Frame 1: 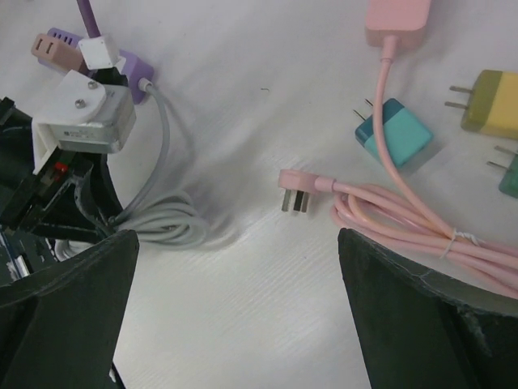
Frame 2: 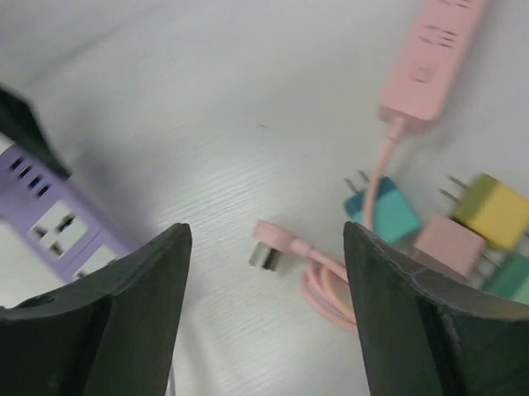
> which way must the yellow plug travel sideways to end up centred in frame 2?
left
